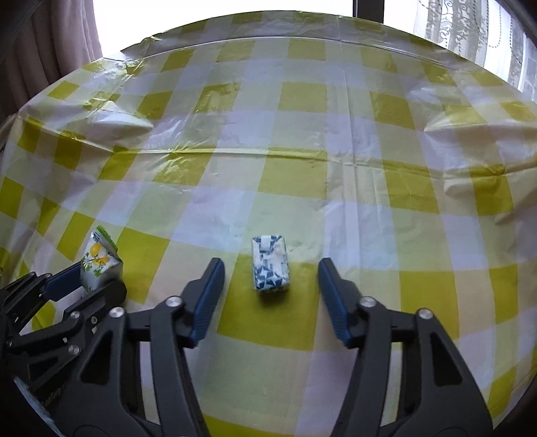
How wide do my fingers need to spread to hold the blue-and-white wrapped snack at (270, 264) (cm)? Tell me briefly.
The real-world width of the blue-and-white wrapped snack at (270, 264) is close to 2.0 cm.
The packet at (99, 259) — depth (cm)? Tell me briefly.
Looking through the camera, the packet at (99, 259) is about 10.3 cm away.
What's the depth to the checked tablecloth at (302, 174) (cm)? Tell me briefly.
The checked tablecloth at (302, 174) has a depth from the camera of 17.3 cm.
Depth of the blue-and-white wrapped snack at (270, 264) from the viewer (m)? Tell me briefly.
Measured from the camera, the blue-and-white wrapped snack at (270, 264) is 0.115 m away.
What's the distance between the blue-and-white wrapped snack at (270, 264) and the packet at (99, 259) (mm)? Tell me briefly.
The distance from the blue-and-white wrapped snack at (270, 264) to the packet at (99, 259) is 118 mm.
